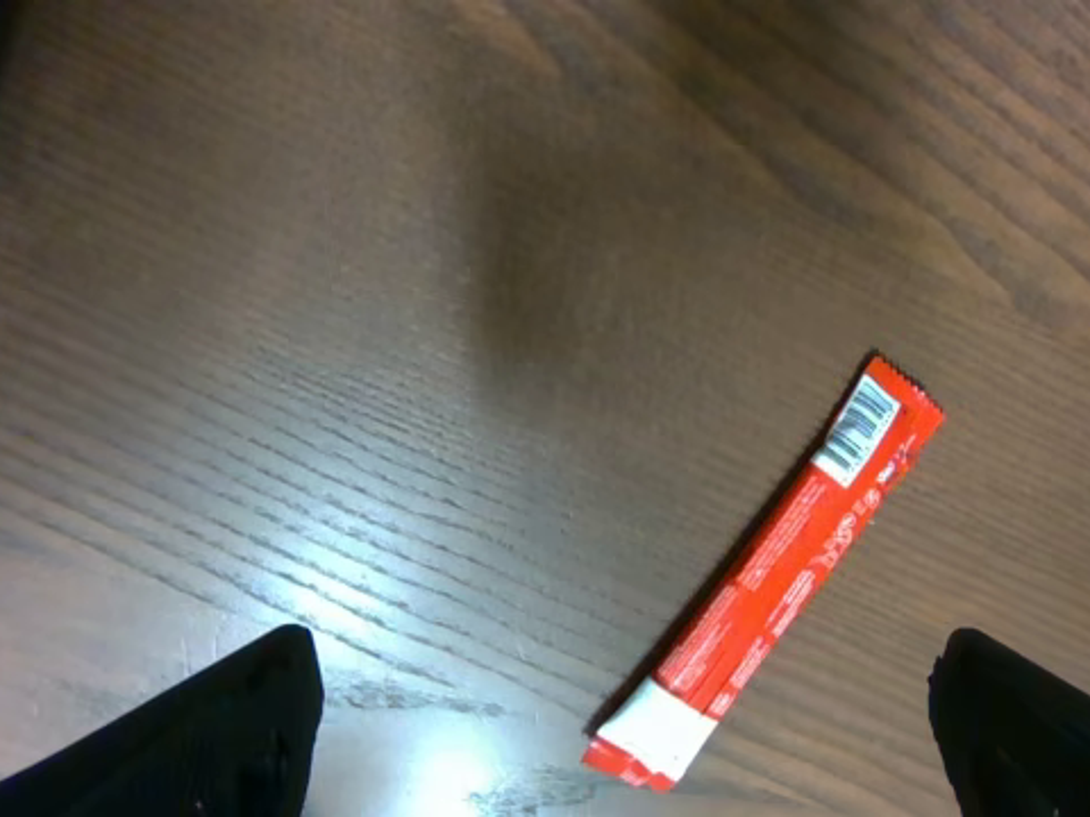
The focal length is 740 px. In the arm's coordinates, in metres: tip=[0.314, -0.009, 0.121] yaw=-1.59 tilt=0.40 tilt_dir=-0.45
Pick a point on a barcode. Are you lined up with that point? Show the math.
Barcode: pixel (866, 420)
Where the gripper would land: (541, 482)
Offset right in the image ≈ 0.100 m
Offset up in the image ≈ 0.019 m
Image right, in the arm's axes = (cos(yaw), sin(yaw)) = (cos(-1.59), sin(-1.59)) = (-0.019, -1.000)
Image up, in the arm's axes = (-sin(yaw), cos(yaw)) = (1.000, -0.019)
Move = offset right × image right + offset up × image up = 0.100 × (-0.019, -1.000) + 0.019 × (1.000, -0.019) = (0.017, -0.100) m
Target = tip + move = (0.314, -0.009) + (0.017, -0.100) = (0.331, -0.109) m
Distance to move = √(0.017² + (-0.100)²) = 0.101 m
Lined up (within 0.02 m)? 0.101 ≥ 0.02, so no
